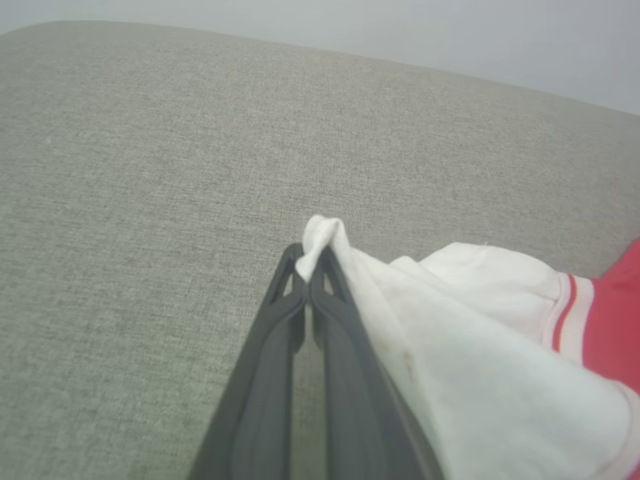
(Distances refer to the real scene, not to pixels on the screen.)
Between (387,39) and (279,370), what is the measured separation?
558 mm

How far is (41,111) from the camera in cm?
20.5

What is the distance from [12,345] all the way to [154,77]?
21.2 cm

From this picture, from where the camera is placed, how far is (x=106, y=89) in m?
0.228

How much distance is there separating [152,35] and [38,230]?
0.263m

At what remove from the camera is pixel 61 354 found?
11.9 cm

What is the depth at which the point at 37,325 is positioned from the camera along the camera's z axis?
0.405ft

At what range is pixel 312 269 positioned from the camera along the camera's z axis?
89 millimetres

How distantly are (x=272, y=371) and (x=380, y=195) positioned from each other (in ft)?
0.469

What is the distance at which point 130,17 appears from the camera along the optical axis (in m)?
0.475

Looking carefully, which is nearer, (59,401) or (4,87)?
(59,401)

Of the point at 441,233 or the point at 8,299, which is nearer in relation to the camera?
the point at 8,299

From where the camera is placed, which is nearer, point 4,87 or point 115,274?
point 115,274

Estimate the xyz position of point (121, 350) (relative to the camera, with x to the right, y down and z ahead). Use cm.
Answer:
(-7.6, 4.2, 12.3)

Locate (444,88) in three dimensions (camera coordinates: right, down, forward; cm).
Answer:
(12.1, -14.8, 30.8)

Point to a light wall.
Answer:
(428, 33)

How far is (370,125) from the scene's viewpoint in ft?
0.779

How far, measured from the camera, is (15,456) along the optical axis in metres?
0.101
